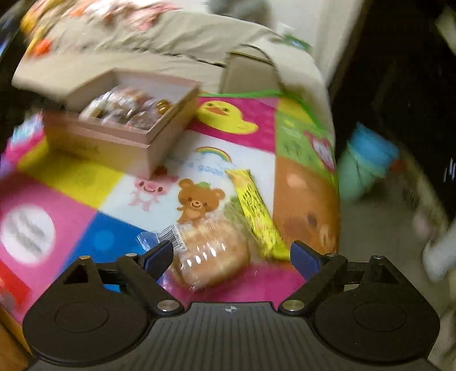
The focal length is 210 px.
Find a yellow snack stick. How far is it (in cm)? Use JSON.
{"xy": [256, 211], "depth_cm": 23.2}
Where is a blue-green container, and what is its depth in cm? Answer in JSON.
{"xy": [367, 162], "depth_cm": 97.6}
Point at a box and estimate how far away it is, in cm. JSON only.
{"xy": [113, 142], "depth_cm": 21.1}
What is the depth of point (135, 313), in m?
0.049
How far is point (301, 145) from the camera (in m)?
0.395
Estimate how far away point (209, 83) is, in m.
0.714
